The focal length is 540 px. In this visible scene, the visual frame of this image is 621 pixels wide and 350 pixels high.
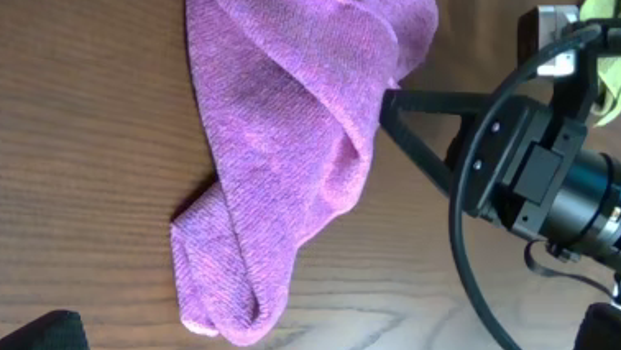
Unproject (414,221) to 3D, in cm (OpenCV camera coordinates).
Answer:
(7.9, 3.4, 40.6)

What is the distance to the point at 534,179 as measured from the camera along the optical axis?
26.4cm

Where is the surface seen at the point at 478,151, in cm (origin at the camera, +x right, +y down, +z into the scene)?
(8.6, -1.2, 27.1)

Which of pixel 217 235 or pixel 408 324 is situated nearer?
pixel 217 235

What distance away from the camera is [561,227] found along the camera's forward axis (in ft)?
0.942

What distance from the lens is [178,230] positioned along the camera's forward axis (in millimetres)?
253

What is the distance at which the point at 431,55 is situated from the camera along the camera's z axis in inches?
15.05

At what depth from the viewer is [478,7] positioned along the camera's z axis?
417 millimetres

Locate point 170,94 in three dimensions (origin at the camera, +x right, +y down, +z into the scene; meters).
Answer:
(-0.064, -0.037, 0.242)

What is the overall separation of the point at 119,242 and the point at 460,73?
11.43 inches

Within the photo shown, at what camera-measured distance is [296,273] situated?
32.4cm

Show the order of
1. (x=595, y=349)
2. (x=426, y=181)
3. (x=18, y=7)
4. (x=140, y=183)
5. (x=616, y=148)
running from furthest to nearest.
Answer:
(x=616, y=148), (x=426, y=181), (x=140, y=183), (x=18, y=7), (x=595, y=349)

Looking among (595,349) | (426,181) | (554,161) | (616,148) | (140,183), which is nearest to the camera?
(595,349)

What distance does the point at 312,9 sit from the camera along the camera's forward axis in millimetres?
259

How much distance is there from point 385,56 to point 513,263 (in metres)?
0.355

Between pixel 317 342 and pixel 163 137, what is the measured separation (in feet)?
0.589

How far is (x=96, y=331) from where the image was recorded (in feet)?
0.784

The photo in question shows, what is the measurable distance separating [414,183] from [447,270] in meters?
0.103

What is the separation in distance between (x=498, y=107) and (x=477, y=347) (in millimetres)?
339

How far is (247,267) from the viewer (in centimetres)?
25.8

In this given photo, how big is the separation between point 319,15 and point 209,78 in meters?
0.064

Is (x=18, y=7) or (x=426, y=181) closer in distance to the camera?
(x=18, y=7)
